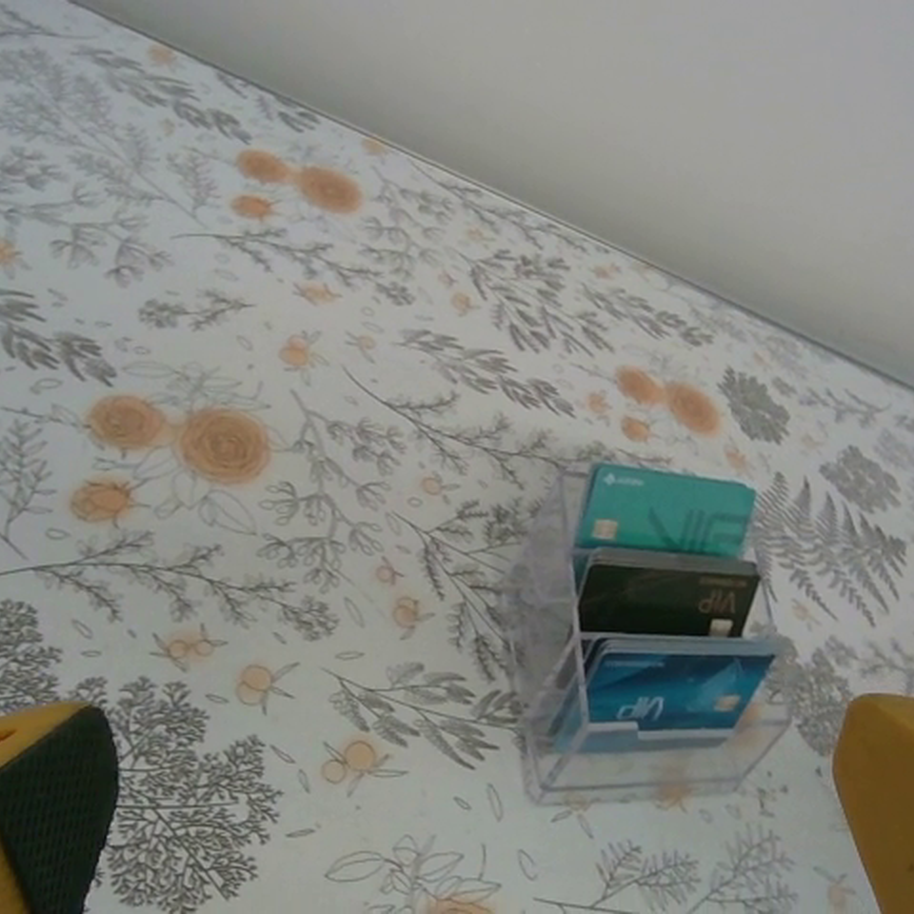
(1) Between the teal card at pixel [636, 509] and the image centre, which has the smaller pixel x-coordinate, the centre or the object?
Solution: The centre.
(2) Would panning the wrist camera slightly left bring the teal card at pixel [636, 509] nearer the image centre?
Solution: No.
